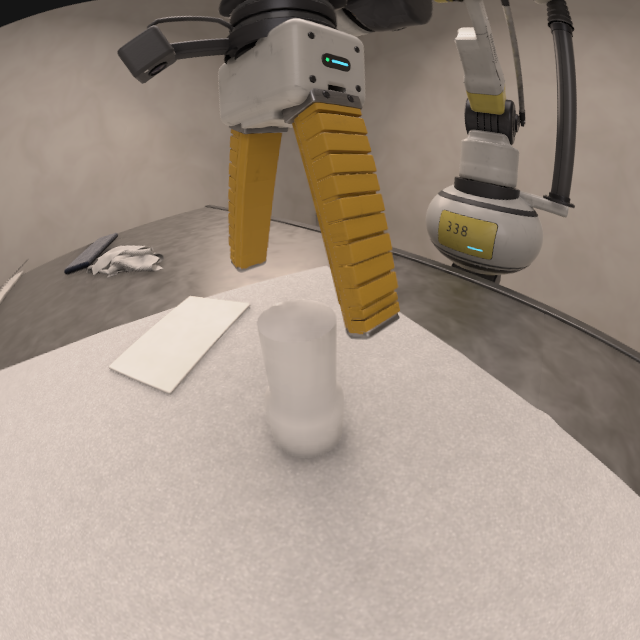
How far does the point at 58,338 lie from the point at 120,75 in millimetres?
2569

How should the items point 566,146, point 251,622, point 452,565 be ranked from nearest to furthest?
1. point 251,622
2. point 452,565
3. point 566,146

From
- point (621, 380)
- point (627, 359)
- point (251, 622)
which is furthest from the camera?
point (627, 359)

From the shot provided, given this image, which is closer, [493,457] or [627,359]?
[493,457]

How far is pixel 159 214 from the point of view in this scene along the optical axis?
221.5 centimetres

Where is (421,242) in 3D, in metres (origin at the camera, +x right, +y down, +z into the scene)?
(0.952, -0.727, 2.493)

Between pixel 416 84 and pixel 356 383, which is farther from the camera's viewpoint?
pixel 416 84

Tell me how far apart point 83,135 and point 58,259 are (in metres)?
1.434

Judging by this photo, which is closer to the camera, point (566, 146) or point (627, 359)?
point (627, 359)

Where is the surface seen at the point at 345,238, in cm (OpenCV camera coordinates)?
(1.1, -3.7, 12.4)

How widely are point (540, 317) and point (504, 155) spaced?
369 mm

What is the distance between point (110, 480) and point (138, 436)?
0.204ft

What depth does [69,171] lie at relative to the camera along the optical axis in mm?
1464

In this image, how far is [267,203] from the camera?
7.94 inches

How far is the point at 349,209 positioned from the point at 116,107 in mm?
2797

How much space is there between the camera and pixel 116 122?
1550 millimetres

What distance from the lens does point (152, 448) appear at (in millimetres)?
240

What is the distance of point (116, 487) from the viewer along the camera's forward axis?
0.194 meters

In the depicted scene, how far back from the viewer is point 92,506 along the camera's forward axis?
0.558 feet

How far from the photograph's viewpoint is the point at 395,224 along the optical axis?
2.633 metres

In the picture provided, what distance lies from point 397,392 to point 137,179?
2685 millimetres

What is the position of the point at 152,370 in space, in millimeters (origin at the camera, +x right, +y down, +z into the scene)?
(-225, 68, 334)

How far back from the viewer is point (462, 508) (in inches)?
7.22
